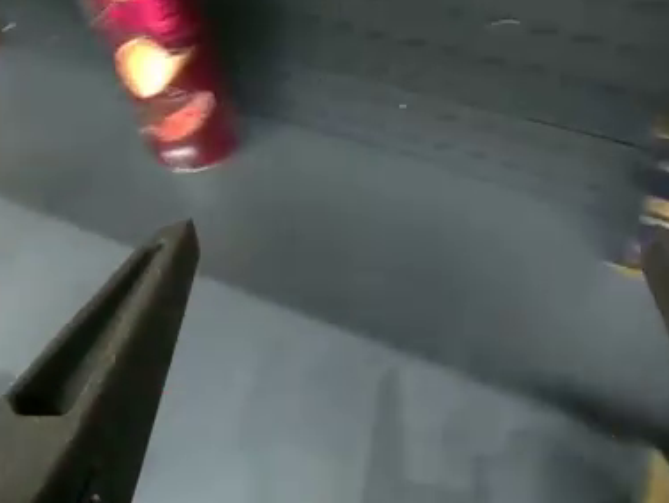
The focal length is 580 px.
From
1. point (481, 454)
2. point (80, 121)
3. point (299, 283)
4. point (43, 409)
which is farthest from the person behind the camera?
point (80, 121)

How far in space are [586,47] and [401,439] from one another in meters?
0.241

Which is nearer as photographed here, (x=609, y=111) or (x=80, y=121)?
(x=609, y=111)

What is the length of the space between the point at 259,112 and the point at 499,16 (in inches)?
8.72

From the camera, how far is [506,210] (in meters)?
0.407

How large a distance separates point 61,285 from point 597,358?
344 millimetres

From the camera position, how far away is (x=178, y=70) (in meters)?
0.374

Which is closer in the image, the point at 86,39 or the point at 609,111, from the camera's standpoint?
the point at 609,111

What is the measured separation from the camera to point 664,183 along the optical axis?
301 millimetres

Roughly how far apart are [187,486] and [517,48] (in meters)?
0.306

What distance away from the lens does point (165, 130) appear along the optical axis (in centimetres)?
40.8

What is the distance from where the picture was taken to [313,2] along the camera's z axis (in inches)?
15.02

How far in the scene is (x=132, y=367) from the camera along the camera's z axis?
9.3 cm

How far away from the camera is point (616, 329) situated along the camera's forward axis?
342 mm

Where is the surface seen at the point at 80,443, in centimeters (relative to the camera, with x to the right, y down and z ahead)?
(-3.2, 2.4, 7.6)

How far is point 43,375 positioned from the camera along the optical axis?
8.5 cm

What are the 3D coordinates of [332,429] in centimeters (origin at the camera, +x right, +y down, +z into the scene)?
(0.0, 9.7, 31.7)

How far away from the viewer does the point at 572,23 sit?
310mm

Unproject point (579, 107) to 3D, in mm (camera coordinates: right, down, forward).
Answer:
(151, -89, 346)

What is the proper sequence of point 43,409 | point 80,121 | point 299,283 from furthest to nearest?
point 80,121 → point 299,283 → point 43,409

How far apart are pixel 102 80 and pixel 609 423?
49.2cm

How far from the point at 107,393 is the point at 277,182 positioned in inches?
14.47

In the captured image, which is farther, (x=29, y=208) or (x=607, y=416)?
(x=29, y=208)
